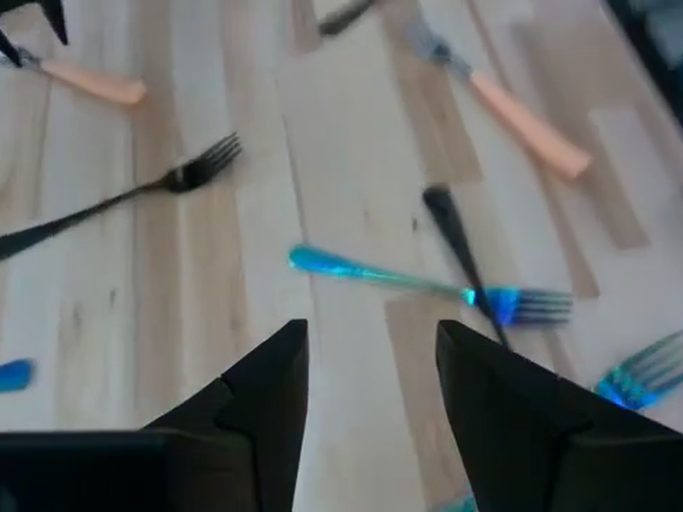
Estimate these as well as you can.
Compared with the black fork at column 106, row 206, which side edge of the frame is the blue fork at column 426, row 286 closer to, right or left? Right
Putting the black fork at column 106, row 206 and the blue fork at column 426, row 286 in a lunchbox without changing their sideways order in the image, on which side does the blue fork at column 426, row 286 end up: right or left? Right
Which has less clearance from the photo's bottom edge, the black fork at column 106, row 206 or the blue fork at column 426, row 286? The blue fork
